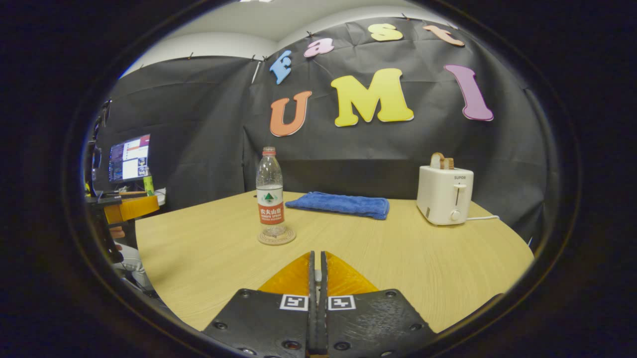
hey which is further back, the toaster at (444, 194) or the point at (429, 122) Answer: point at (429, 122)
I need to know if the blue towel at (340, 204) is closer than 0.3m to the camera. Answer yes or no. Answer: No
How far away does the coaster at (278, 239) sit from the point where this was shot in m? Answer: 0.320
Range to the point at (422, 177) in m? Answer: 0.450
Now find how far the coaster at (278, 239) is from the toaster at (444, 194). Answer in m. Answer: 0.416
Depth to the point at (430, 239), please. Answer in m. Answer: 0.265
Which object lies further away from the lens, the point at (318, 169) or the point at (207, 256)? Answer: point at (318, 169)
